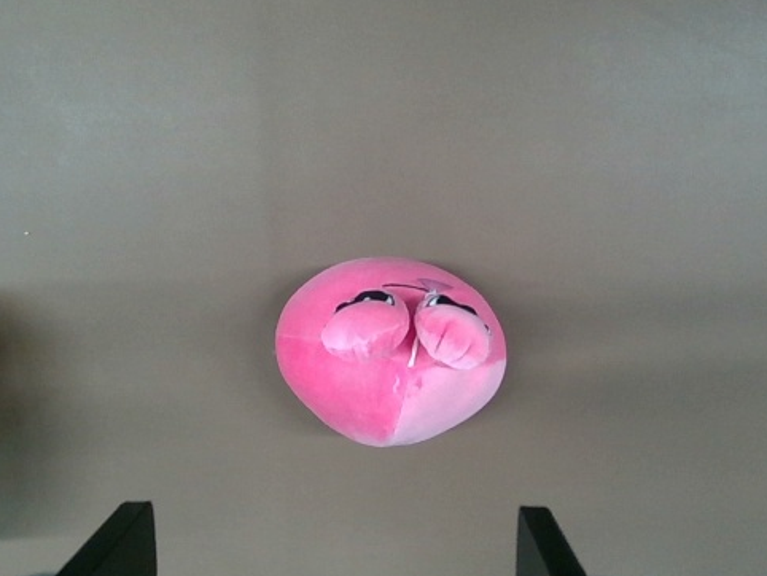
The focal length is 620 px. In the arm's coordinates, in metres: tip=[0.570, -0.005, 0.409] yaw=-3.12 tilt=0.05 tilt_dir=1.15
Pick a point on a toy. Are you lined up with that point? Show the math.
Toy: pixel (346, 349)
Going straight down, the gripper lands at: (370, 338)
Gap right in the image ~ -0.016 m
Gap up in the image ~ -0.010 m
Image right, in the arm's axes = (cos(yaw), sin(yaw)) = (cos(-3.12), sin(-3.12)) = (-1.000, -0.022)
Image up, in the arm's axes = (-sin(yaw), cos(yaw)) = (0.022, -1.000)
Move = gap right * image right + gap up * image up = -0.016 * (-1.000, -0.022) + (-0.010) * (0.022, -1.000) = (0.016, 0.010) m
New position = tip + move = (0.570, -0.005) + (0.016, 0.010) = (0.586, 0.005) m
Distance to move = sqrt(0.016**2 + 0.010**2) = 0.019 m
Lined up (within 0.02 m)? 0.019 < 0.02, so yes
